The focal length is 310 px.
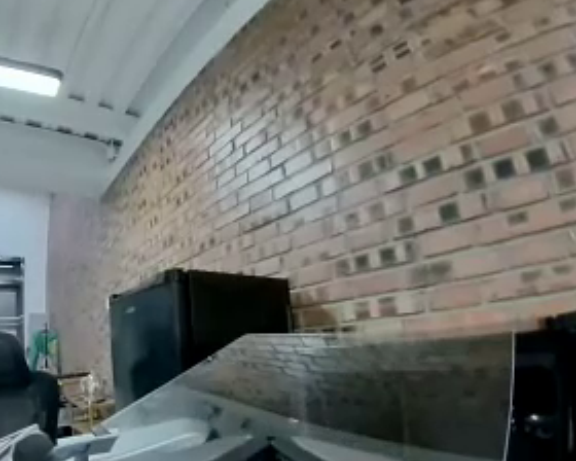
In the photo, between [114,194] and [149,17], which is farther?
[114,194]

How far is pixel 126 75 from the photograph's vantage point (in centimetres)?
194.9

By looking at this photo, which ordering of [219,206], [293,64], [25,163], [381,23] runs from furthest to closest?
1. [25,163]
2. [219,206]
3. [293,64]
4. [381,23]

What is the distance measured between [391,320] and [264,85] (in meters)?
0.937

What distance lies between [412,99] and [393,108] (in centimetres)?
5.1

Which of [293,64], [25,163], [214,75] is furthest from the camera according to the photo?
[25,163]

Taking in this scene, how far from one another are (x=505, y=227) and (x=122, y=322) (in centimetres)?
91.1

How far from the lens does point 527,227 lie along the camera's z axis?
0.523 meters

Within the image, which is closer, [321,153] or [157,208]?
[321,153]

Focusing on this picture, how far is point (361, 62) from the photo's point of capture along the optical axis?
2.806ft

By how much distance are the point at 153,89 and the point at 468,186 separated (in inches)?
87.56

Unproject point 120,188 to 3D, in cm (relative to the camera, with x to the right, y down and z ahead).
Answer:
(-126.6, -35.3, 220.9)

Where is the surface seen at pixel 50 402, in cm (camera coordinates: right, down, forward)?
(-69.4, 47.2, 66.8)

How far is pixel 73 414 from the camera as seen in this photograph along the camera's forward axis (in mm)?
1759

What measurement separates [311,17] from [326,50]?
19.2 centimetres

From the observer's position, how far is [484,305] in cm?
55.1

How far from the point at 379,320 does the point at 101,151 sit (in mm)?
2758

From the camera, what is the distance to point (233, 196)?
117.0 centimetres

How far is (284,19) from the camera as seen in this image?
1.124 meters

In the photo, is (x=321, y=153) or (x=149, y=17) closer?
(x=321, y=153)

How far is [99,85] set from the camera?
6.479 feet

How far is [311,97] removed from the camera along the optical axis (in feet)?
3.175

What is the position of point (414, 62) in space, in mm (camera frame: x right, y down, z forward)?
(319, -434, 741)
